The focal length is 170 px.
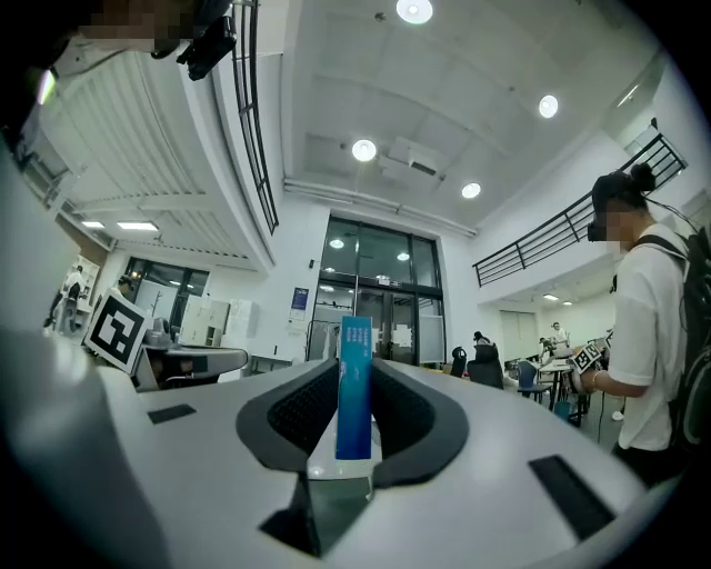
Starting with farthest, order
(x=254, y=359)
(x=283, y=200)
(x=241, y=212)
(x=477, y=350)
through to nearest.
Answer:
1. (x=283, y=200)
2. (x=254, y=359)
3. (x=241, y=212)
4. (x=477, y=350)

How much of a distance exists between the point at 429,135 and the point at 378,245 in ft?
10.01

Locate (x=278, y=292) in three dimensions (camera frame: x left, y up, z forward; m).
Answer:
(1.508, -0.238, 3.067)

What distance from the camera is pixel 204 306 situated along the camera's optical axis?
7.507ft

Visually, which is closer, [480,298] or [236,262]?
[236,262]

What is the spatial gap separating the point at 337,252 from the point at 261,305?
2056 millimetres

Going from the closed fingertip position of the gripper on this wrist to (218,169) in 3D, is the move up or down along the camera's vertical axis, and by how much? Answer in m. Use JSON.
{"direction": "up", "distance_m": 1.021}

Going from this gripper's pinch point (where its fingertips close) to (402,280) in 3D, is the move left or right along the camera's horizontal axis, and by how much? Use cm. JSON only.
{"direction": "right", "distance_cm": 118.0}

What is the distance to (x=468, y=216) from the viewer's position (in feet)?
15.74

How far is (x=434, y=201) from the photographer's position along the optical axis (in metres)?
4.82

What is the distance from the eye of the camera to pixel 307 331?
9.753 feet

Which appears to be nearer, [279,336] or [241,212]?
[241,212]

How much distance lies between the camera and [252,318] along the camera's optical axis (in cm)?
260.2

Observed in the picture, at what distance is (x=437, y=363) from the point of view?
3685 mm

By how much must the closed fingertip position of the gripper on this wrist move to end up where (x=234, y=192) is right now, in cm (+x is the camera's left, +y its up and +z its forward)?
(126.6, 97.0, 131.6)

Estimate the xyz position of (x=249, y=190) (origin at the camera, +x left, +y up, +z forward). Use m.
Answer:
(1.197, 1.003, 1.567)

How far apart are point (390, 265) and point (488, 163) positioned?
3.92m

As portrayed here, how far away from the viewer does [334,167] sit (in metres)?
4.05

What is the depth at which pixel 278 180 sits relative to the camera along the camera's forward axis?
316.0 cm

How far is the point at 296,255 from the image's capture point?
11.207ft

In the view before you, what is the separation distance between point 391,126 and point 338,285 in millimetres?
3874

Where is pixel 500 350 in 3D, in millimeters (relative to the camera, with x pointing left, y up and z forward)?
(-4286, -2096, 3926)

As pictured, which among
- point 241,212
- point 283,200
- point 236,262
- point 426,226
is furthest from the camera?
point 426,226

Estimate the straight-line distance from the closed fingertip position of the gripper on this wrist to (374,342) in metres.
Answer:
3.64

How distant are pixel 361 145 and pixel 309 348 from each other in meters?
4.19

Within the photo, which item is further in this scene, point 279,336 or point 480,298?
point 480,298

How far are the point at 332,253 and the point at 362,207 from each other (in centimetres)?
150.9
